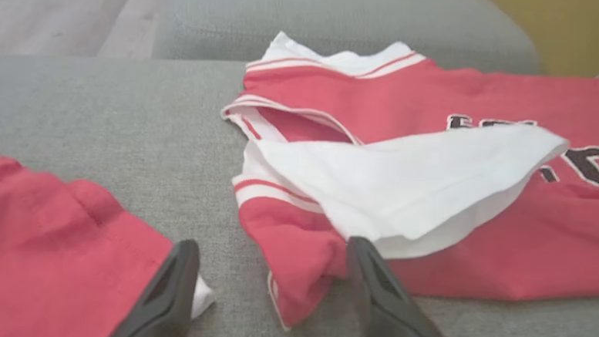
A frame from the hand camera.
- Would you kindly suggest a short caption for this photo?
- Gripper reaching toward red and white clothing
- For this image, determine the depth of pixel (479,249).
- It's roughly 16.5 centimetres from the lens.
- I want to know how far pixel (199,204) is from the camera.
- It's about 18.2 centimetres away.
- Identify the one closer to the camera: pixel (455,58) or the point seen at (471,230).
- That would be the point seen at (471,230).
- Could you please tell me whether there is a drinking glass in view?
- No, there is no drinking glass in view.
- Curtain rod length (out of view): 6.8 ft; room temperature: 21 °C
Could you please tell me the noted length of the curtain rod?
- The curtain rod's noted length is 6.8 ft.
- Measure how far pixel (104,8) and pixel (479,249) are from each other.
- The distance is about 155.8 centimetres.
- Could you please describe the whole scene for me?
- A red garment with white trim and dark-and-white lettering lies on a grey fabric surface, with a piece of white cloth draped over it. Another piece of red fabric lies at the left, and two dark gripper fingers reach in from the bottom edge.
